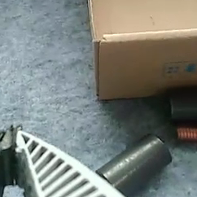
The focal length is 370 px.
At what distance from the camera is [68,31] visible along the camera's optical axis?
25.4 cm

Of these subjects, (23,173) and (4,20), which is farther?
(4,20)

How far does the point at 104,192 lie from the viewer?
0.098 meters

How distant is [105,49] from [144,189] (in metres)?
0.073

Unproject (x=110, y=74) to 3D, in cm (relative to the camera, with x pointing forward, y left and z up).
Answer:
(19.6, -0.6, 1.3)

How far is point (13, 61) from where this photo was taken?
0.240 metres

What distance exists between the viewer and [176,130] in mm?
210

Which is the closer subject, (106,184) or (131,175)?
(106,184)

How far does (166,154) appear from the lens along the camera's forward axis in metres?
0.188

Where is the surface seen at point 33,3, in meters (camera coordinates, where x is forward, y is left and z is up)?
(0.271, 0.048, 0.072)

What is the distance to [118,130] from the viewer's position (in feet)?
0.691

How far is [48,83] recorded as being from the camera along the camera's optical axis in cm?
22.9

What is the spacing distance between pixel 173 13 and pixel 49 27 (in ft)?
0.276

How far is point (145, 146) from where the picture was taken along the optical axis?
189 millimetres

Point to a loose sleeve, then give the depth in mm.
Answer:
(132,164), 184 mm

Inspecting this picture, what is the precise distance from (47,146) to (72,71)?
0.122 m

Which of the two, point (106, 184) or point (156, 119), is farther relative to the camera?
point (156, 119)
